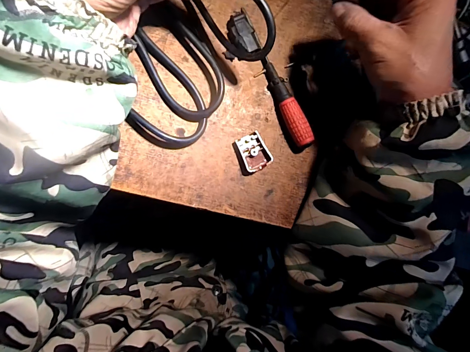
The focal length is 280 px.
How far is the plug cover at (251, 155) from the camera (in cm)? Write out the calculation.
Endpoints: (245, 135), (261, 170)
True size ≈ 4.3 cm
Size in pixels = sqrt((261 - 245)^2 + (170 - 135)^2) = 38 px
Distance from the camera = focal length * true size / size in pixels = 280 * 4.3 / 38 = 31.7 cm
